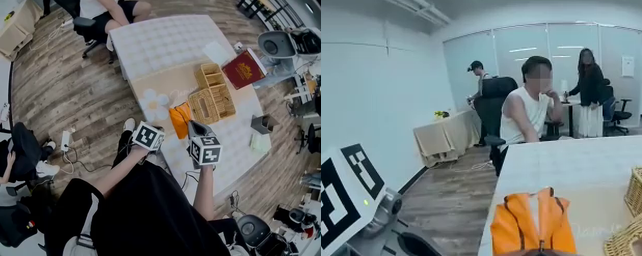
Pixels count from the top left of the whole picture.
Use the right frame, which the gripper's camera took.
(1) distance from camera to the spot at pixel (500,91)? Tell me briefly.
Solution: About 4.9 feet.
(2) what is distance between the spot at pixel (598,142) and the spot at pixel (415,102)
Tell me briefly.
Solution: Estimated: 9.7 feet.
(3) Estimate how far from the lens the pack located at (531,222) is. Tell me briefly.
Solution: About 0.3 feet.
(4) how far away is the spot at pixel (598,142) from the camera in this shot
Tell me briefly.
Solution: Looks like 2.0 feet.
